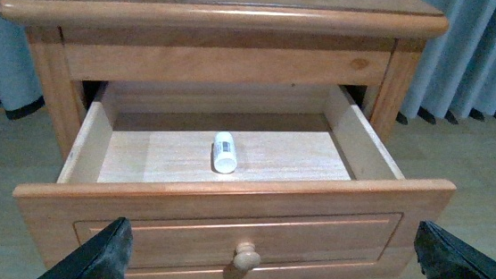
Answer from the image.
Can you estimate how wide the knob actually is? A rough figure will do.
I'd say 23 millimeters.

